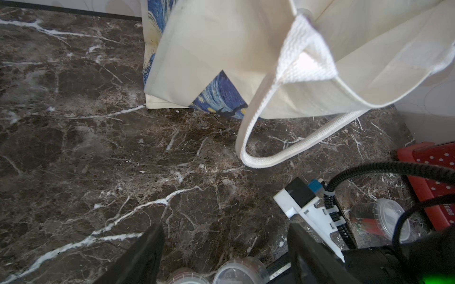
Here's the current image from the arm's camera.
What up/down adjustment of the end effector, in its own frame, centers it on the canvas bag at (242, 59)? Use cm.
Up: 8.5 centimeters

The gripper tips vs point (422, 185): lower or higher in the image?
Lower

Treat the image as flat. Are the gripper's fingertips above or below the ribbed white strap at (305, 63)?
Below

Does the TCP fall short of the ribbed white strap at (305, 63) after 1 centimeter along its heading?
Yes

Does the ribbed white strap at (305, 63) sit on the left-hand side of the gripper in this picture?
No

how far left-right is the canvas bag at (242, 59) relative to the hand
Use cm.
Right: 1.4 centimeters

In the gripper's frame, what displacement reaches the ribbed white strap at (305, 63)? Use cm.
Right: 4.2 centimeters, up: 8.5 centimeters, forward: 3.0 centimeters

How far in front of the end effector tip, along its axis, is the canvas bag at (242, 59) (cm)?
8.5 centimeters

